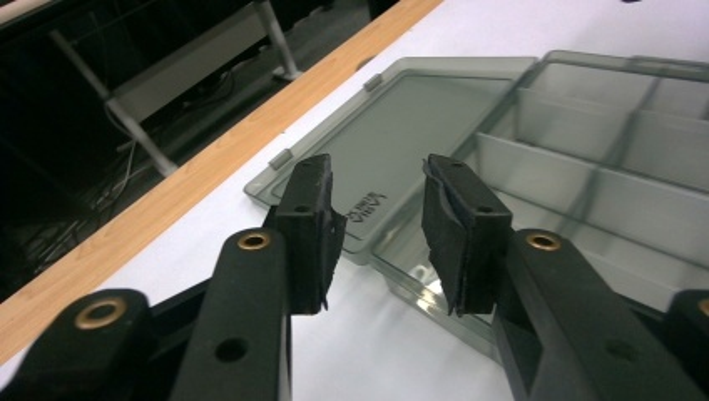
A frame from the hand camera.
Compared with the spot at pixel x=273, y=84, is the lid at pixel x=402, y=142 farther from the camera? no
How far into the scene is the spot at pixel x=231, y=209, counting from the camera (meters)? 0.285
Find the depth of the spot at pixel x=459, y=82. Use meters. 0.316
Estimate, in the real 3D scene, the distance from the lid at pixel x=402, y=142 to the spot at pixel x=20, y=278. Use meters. 1.535
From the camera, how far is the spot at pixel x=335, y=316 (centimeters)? 20.1
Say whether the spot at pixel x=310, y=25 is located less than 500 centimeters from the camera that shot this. yes
